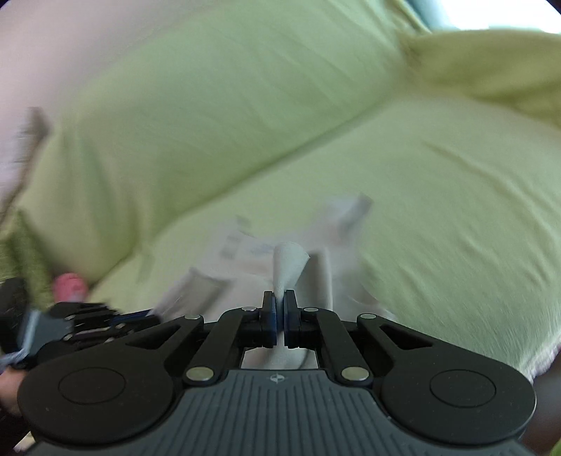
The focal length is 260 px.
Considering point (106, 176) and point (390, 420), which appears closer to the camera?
point (390, 420)

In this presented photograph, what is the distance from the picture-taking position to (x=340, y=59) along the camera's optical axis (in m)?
0.51

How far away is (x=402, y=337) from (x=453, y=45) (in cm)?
69.3

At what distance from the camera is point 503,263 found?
0.17 meters

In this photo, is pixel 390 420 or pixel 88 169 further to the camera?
pixel 88 169

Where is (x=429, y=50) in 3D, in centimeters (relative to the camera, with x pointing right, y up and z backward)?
(39.4, 51.5, -48.8)

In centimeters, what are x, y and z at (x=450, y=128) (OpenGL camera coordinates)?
(28.8, 19.5, -35.9)

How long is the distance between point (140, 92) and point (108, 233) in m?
0.41

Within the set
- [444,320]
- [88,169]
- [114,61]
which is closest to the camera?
[444,320]

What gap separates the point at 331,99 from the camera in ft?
1.80

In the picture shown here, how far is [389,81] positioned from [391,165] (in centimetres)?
36.7

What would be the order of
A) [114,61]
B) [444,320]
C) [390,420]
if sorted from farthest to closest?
1. [114,61]
2. [444,320]
3. [390,420]

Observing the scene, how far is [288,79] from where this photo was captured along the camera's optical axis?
0.52 m

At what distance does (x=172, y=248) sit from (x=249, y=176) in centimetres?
24.8

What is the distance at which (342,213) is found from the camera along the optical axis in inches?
12.91

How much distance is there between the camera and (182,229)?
575 mm

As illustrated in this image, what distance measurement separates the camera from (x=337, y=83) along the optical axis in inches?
20.98

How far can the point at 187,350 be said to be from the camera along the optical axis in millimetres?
74

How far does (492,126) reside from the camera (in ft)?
1.00

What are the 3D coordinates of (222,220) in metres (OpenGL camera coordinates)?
(-0.116, 0.043, -0.503)

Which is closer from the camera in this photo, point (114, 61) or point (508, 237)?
point (508, 237)

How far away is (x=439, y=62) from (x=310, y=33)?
0.34m

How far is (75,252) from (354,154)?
82.6cm
